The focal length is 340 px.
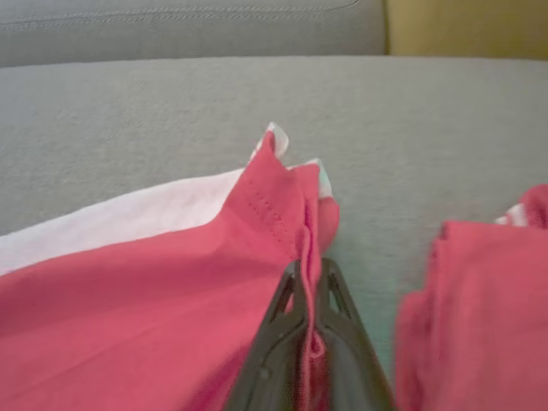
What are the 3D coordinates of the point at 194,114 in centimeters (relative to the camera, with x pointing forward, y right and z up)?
(26.0, -5.8, 6.6)

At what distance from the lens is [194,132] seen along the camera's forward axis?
24.7 cm

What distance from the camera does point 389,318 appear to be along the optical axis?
158 millimetres

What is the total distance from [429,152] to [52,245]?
0.715ft

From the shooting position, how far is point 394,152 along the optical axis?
221 mm

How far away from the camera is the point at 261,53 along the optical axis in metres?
0.44

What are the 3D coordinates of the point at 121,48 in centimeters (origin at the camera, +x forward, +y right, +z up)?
(45.1, -19.0, 19.7)

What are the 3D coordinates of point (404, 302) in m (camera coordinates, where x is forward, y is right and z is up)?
(0.156, 0.061, -0.045)

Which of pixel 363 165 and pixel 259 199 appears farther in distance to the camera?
pixel 363 165

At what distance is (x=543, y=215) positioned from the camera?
0.17 meters

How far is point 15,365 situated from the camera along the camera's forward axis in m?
0.14

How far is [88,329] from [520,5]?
442mm

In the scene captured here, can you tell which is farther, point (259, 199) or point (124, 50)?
point (124, 50)

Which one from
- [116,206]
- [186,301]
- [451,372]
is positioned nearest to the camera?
[451,372]

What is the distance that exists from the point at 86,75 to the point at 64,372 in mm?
263

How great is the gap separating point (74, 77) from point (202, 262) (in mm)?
257

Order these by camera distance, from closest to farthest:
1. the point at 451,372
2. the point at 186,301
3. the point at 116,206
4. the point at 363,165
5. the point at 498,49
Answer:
the point at 451,372 → the point at 186,301 → the point at 116,206 → the point at 363,165 → the point at 498,49

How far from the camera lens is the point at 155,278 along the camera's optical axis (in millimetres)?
145

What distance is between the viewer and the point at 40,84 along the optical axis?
12.10 inches

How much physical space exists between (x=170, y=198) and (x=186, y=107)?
111mm

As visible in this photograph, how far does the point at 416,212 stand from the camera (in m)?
0.19

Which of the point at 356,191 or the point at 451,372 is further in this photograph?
the point at 356,191

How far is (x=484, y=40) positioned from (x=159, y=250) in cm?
39.9
